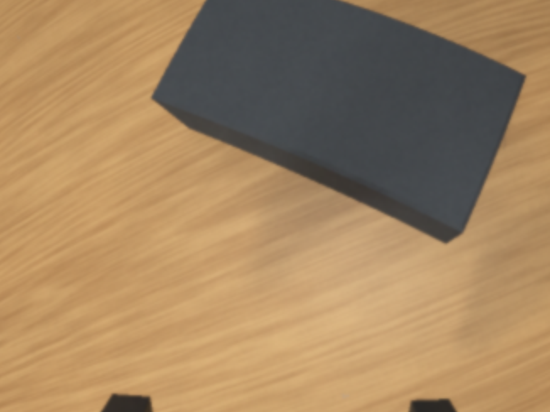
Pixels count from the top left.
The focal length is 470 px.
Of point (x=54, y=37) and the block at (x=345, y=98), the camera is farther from point (x=54, y=37).
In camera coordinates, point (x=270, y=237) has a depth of 130 millimetres.
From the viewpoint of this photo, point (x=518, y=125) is 120 millimetres away.
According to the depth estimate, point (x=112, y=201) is 143 millimetres from the camera.
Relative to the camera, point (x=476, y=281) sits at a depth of 116 millimetres.
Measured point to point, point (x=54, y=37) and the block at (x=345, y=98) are 122 millimetres apart.
